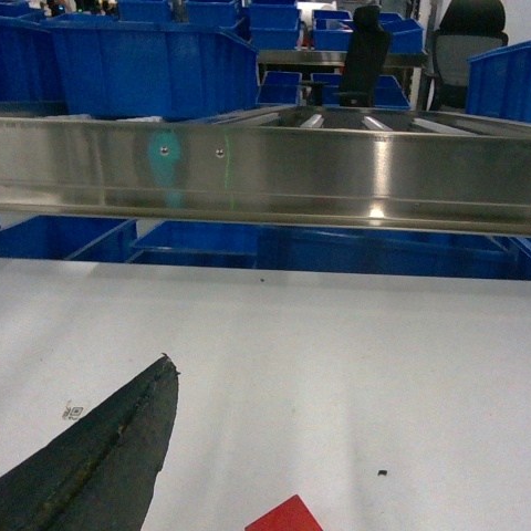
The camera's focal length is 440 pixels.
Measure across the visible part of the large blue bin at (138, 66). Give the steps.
True span ≈ 46.8 cm
Opposite edges: (60, 65), (256, 69)
Span in the image = √((256 - 60)² + (69 - 65)²) = 196 px
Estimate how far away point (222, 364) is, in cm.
39.9
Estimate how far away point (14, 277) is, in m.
0.513
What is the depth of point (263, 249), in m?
0.826
